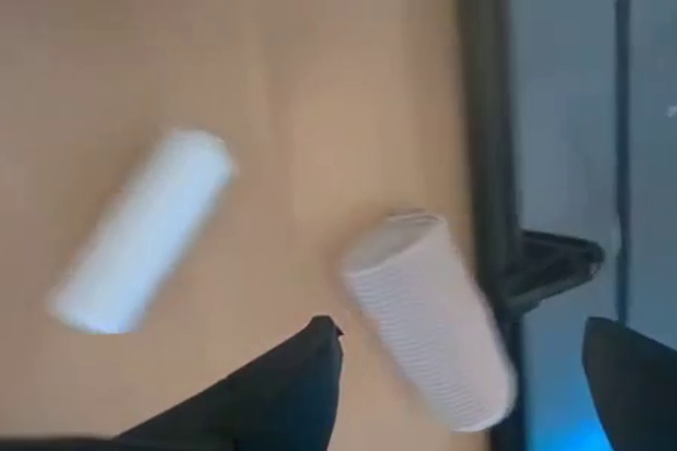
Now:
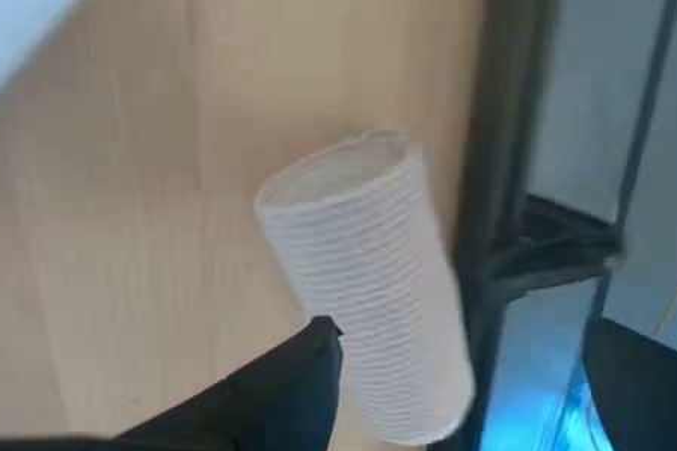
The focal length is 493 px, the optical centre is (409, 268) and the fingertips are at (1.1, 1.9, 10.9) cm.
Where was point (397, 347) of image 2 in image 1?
[452, 358]
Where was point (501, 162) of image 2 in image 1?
[498, 213]
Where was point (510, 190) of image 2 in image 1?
[509, 232]
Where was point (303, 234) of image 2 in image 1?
[374, 287]
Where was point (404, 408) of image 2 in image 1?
[461, 405]
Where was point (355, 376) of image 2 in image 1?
[424, 387]
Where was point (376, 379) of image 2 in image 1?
[441, 385]
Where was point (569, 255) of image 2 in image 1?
[563, 270]
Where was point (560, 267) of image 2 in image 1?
[557, 280]
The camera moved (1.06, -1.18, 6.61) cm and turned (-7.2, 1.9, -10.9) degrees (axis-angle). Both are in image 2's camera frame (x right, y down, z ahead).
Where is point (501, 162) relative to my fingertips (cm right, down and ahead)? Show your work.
Same point in image 1: (498, 213)
Lens distortion: small
Corrected for the turn = (498, 213) rotated by (7.2, -1.9, 10.9) degrees = (498, 167)
Parallax in y = 167 - 162 = 5 px, too small to triangulate
Depth ≈ 18.1 cm
Right of the camera = (x - centre x) * depth / focal length = (501 - 409) * 18.1 / 493 = 3.4 cm
Down from the camera = (y - centre y) * depth / focal length = (162 - 268) * 18.1 / 493 = -3.9 cm
From the fingertips = (right, down, depth) - fingertips = (3.4, -3.9, 18.1) - (1.1, 1.9, 10.9) = (2.3, -5.8, 7.2) cm
Would closing now pinch that exact spot? no
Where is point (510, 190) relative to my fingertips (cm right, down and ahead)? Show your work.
Same point in image 1: (509, 232)
Lens distortion: small
Corrected for the turn = (509, 232) rotated by (7.2, -1.9, 10.9) degrees = (504, 188)
Parallax in x = 504 - 510 = -6 px, too small to triangulate
Depth ≈ 18.6 cm
Right of the camera = (x - centre x) * depth / focal length = (510 - 409) * 18.6 / 493 = 3.8 cm
Down from the camera = (y - centre y) * depth / focal length = (190 - 268) * 18.6 / 493 = -2.9 cm
From the fingertips = (right, down, depth) - fingertips = (3.8, -2.9, 18.6) - (1.1, 1.9, 10.9) = (2.7, -4.8, 7.7) cm
Would closing now pinch that exact spot? no
